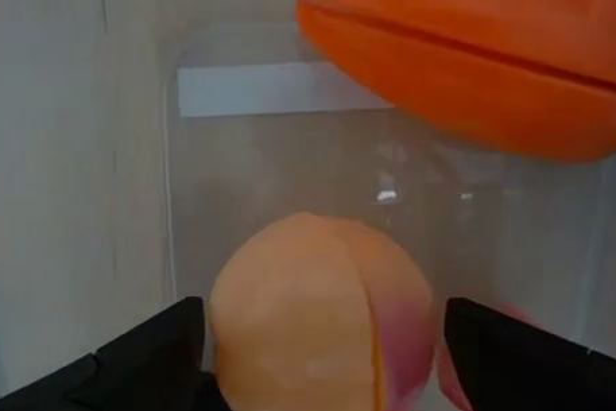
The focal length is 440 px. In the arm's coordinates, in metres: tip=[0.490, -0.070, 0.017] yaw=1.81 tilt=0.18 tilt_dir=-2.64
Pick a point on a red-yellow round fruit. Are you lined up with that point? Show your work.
Red-yellow round fruit: at (317, 342)
Spot straight below the gripper: (327, 323)
Offset right in the picture ≈ -0.003 m
Offset up in the picture ≈ 0.002 m
Picture right, in the arm's axes = (cos(yaw), sin(yaw)) = (cos(1.81), sin(1.81)) = (-0.237, 0.972)
Picture up, in the arm's axes = (-sin(yaw), cos(yaw)) = (-0.972, -0.237)
Move = offset right · picture right + offset up · picture up = -0.003 · (-0.237, 0.972) + 0.002 · (-0.972, -0.237) = (-0.001, -0.003) m
Target = tip + move = (0.490, -0.070) + (-0.001, -0.003) = (0.489, -0.073) m
Distance to move = √((-0.001)² + (-0.003)²) = 0.003 m
Lined up (within 0.02 m)? 0.003 < 0.02, so yes
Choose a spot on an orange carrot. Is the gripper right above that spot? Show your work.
Orange carrot: at (500, 68)
Spot straight below the gripper: (327, 323)
Offset right in the picture ≈ 0.030 m
Offset up in the picture ≈ 0.055 m
Picture right, in the arm's axes = (cos(yaw), sin(yaw)) = (cos(1.81), sin(1.81)) = (-0.237, 0.972)
Picture up, in the arm's axes = (-sin(yaw), cos(yaw)) = (-0.972, -0.237)
Move = offset right · picture right + offset up · picture up = 0.030 · (-0.237, 0.972) + 0.055 · (-0.972, -0.237) = (-0.061, 0.016) m
Target = tip + move = (0.490, -0.070) + (-0.061, 0.016) = (0.429, -0.054) m
Distance to move = √((-0.061)² + 0.016²) = 0.063 m
Lined up (within 0.02 m)? 0.063 ≥ 0.02, so no
